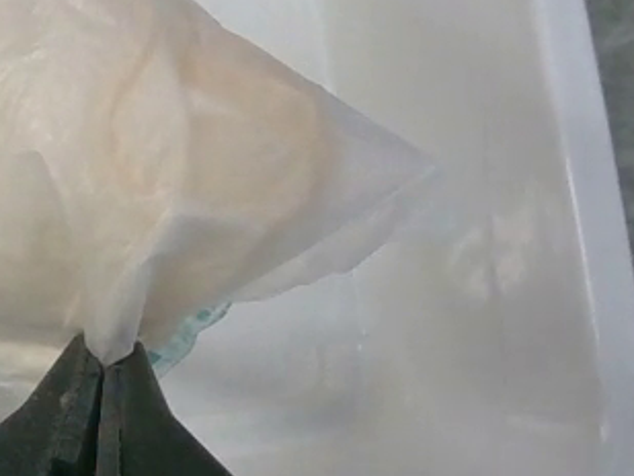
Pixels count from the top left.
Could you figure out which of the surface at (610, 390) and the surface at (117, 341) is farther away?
the surface at (610, 390)
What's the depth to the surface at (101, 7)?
13.1 cm
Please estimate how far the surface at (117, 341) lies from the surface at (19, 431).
3.7 cm
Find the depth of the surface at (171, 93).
13.0 cm
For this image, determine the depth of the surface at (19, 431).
9.4 cm
